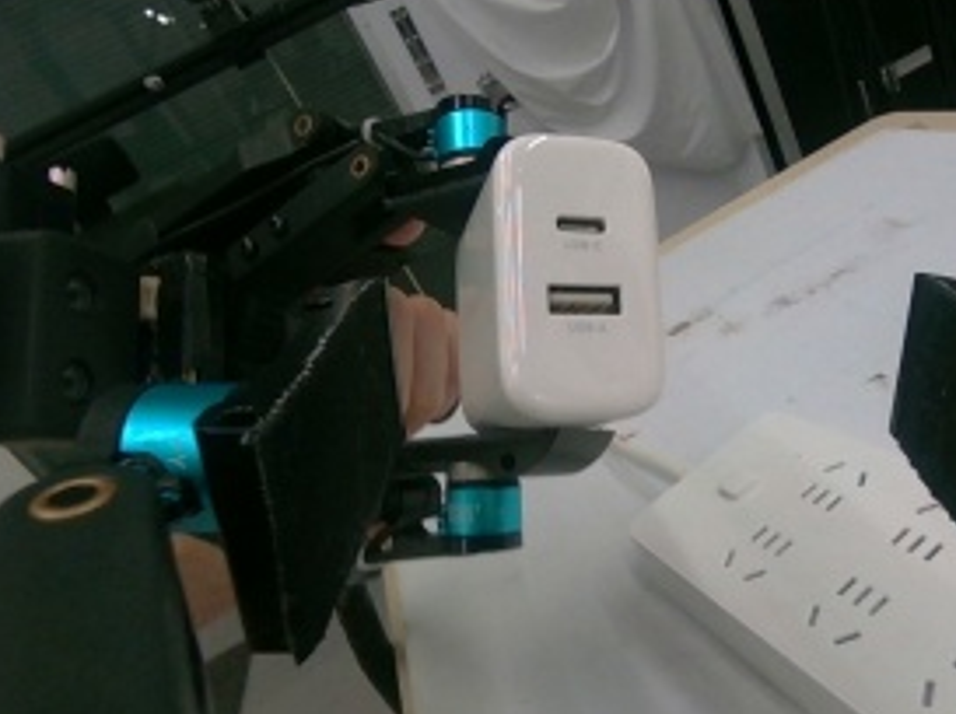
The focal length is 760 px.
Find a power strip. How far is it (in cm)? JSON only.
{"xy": [807, 551], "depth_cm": 25.6}
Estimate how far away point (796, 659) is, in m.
0.22
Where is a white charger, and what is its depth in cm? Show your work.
Position in the image: (555, 267)
Endpoints: (553, 137), (564, 423)
Size in pixels = sqrt((564 - 553)**2 + (423 - 137)**2) = 286 px
Real size ~ 4.7 cm
Depth = focal length * real size / size in pixels = 760 * 4.7 / 286 = 12.5 cm
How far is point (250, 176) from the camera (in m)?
0.18
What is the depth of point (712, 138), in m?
1.85
